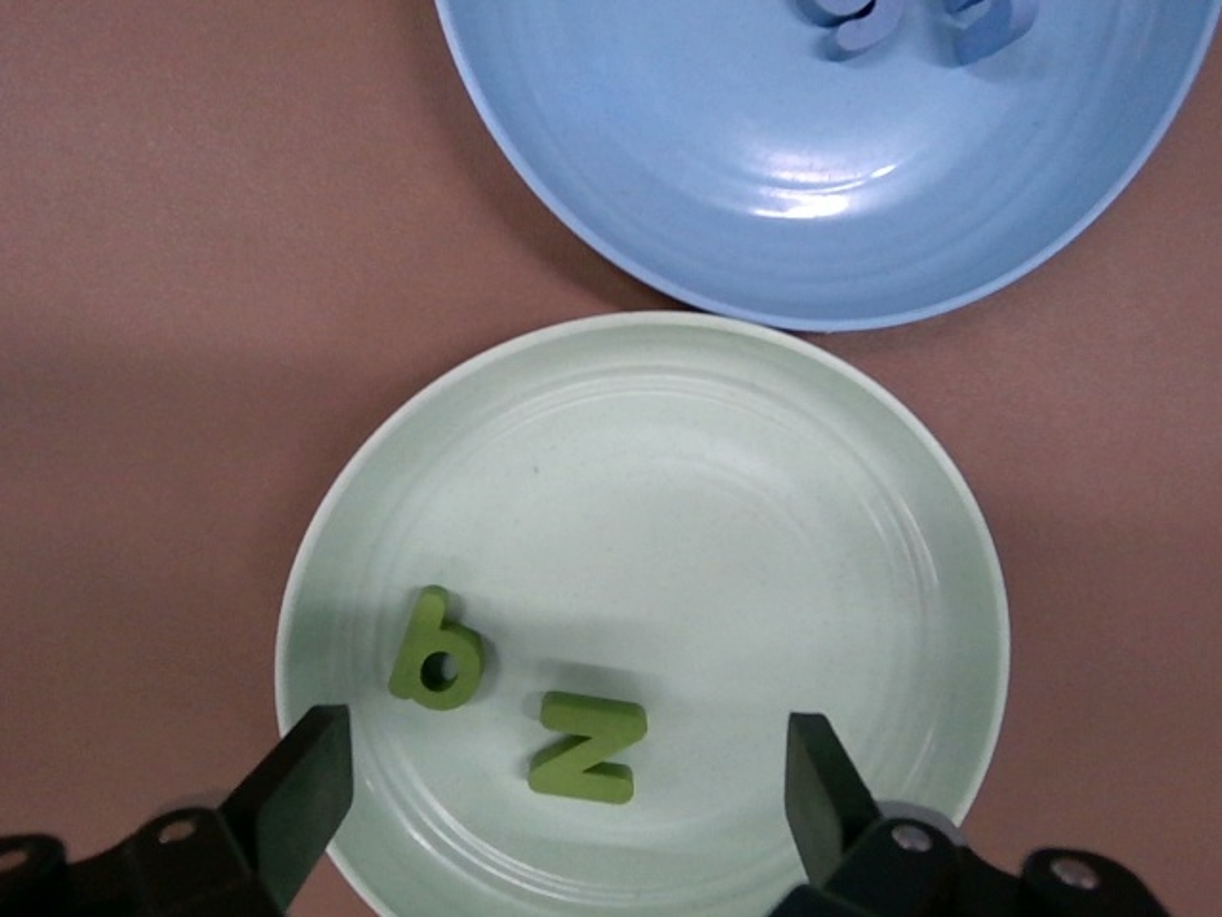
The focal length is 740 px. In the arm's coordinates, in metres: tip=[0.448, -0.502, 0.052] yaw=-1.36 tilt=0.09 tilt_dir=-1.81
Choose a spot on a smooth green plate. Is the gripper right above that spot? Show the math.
Smooth green plate: at (917, 574)
Where the gripper would land: (567, 654)
Gap right in the picture ≈ 0.102 m
Gap up in the picture ≈ 0.023 m
Picture right, in the arm's axes = (cos(yaw), sin(yaw)) = (cos(-1.36), sin(-1.36)) = (0.209, -0.978)
Picture up, in the arm's axes = (-sin(yaw), cos(yaw)) = (0.978, 0.209)
Move = gap right × picture right + gap up × picture up = 0.102 × (0.209, -0.978) + 0.023 × (0.978, 0.209) = (0.044, -0.095) m
New position = tip + move = (0.448, -0.502) + (0.044, -0.095) = (0.492, -0.597) m
Length of the move = √(0.044² + (-0.095)²) = 0.105 m
Lined up (within 0.02 m)? 0.105 ≥ 0.02, so no
